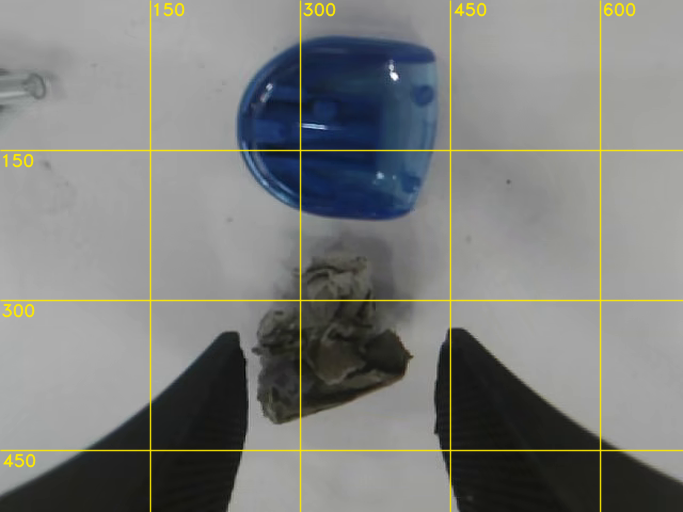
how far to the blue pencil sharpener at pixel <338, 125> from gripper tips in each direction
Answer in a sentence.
It needs 0 millimeters to the right, 50 millimeters up and 7 millimeters forward.

